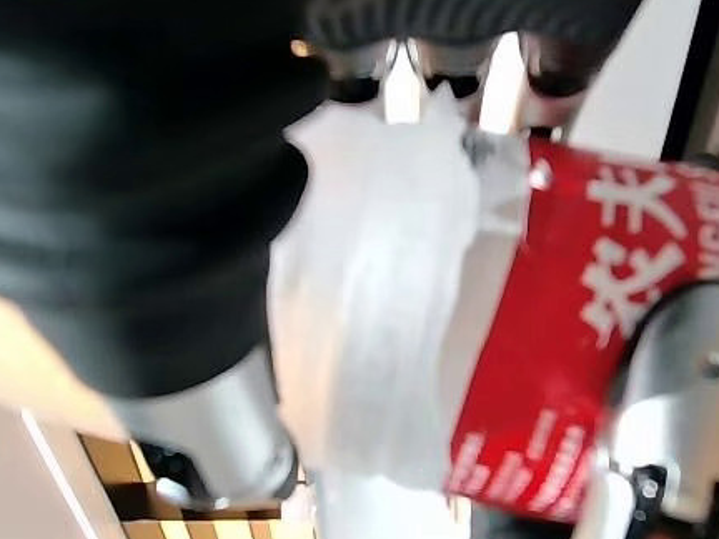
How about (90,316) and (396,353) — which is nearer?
(90,316)

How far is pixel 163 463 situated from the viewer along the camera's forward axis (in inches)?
3.49

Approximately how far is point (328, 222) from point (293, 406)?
0.04 meters

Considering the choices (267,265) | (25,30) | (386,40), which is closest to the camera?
(25,30)

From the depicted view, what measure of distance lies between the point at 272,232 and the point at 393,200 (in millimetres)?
37

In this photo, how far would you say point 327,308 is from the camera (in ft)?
0.32

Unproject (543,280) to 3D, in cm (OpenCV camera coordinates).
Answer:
(3.3, 0.2, 9.4)

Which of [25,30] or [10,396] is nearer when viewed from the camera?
[25,30]

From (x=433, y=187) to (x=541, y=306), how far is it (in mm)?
29

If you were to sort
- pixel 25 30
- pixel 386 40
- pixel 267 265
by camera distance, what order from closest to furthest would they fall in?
pixel 25 30, pixel 267 265, pixel 386 40

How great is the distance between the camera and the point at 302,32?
0.07 meters

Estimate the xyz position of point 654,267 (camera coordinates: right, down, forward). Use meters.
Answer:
(0.052, 0.000, 0.092)

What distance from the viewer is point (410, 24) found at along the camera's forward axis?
0.09 meters

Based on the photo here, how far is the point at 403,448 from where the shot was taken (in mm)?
102

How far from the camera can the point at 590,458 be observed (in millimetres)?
105

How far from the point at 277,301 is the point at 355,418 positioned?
0.093 feet

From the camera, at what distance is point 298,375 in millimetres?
98

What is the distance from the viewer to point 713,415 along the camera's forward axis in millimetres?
78

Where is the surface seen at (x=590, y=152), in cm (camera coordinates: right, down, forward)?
(4.5, -2.2, 10.5)

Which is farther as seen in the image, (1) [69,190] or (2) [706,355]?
(2) [706,355]

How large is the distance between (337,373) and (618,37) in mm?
79

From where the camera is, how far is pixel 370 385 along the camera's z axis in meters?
0.10
